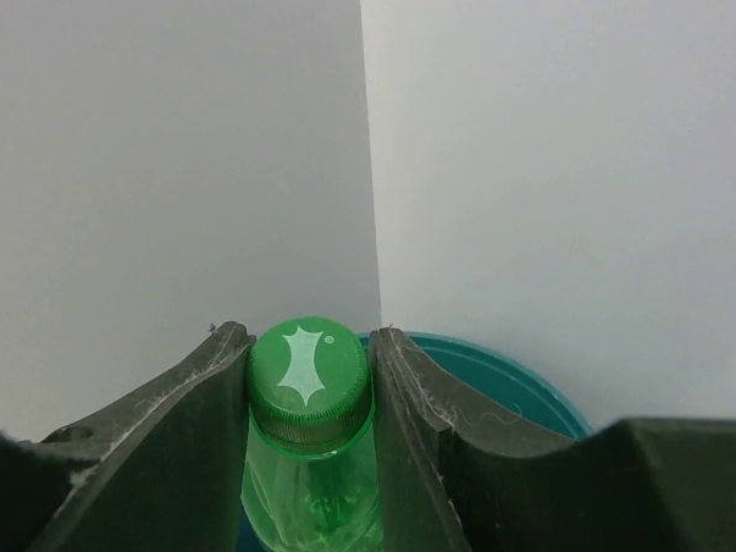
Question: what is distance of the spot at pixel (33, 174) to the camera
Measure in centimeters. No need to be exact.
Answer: 29 cm

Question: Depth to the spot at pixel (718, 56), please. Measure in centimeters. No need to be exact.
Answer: 24 cm

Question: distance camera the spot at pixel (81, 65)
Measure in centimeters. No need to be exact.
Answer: 29 cm

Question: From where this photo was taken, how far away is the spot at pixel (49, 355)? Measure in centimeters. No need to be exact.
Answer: 33 cm

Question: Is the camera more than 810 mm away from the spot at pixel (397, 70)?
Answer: No

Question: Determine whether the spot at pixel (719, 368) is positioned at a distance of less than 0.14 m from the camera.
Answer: No

